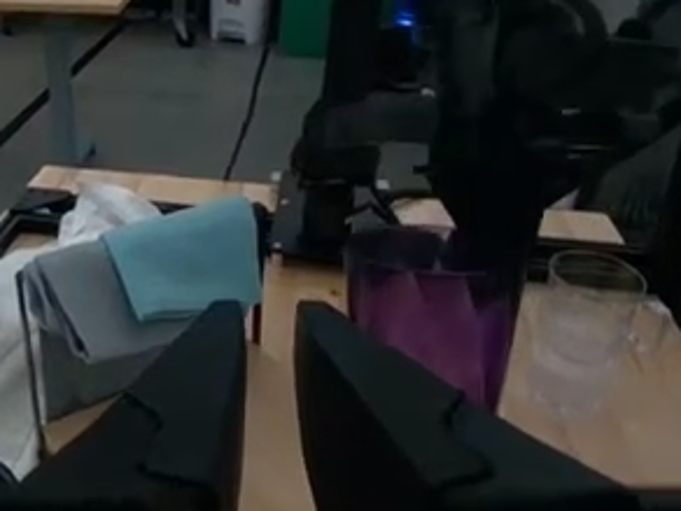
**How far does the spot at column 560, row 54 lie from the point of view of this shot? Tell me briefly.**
14.3 in or so.

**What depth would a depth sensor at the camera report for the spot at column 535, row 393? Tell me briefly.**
28.7 in or so.

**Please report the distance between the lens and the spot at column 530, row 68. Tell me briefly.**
14.6 in from the camera.

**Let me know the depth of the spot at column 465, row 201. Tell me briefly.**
That's 16.4 in.

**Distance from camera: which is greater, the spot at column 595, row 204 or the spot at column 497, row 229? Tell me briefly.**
The spot at column 595, row 204 is further.

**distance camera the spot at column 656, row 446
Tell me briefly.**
Somewhere near 27.0 in.

